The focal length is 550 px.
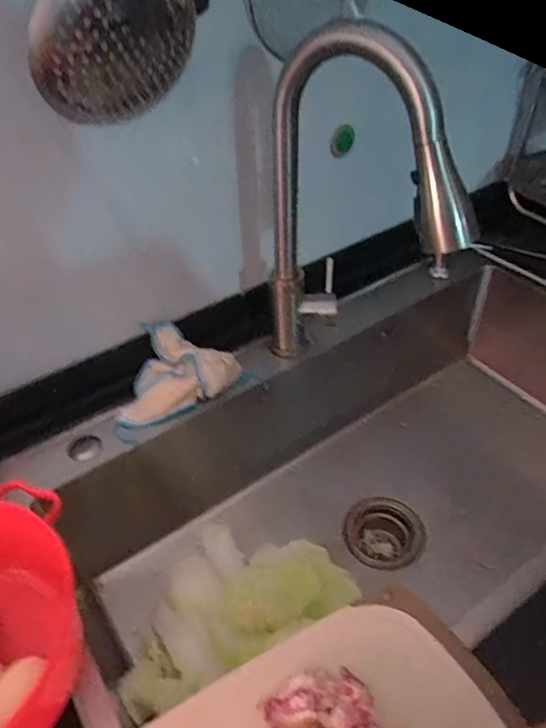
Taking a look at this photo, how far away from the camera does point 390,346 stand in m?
0.853

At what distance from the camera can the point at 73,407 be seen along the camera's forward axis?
0.658 metres

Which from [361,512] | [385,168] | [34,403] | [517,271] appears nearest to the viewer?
[34,403]

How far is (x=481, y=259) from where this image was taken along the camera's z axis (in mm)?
861

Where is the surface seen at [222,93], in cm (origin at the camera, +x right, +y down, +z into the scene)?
(-5.8, -30.6, 61.8)

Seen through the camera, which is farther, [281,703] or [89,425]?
[89,425]

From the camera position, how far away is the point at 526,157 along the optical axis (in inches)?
34.73

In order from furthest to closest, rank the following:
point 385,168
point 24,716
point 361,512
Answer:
1. point 361,512
2. point 385,168
3. point 24,716

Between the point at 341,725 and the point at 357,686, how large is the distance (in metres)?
0.035

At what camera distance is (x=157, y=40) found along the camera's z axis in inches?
18.36

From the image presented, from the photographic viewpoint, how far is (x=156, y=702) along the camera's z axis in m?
0.531

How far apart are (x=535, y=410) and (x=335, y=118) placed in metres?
0.568

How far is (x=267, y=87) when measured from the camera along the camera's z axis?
0.560 meters

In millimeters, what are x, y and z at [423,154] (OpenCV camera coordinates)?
(129, -180, 470)

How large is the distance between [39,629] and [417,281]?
0.694 meters

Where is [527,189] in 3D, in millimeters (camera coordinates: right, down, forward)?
(454, -311, 972)

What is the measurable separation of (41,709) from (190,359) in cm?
37.7

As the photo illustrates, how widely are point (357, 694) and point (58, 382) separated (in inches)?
18.14

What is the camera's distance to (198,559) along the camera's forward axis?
0.611 metres

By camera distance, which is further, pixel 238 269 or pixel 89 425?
pixel 238 269

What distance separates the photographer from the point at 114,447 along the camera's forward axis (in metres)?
0.641

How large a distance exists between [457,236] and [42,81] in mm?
379

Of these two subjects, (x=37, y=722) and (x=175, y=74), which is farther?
(x=175, y=74)
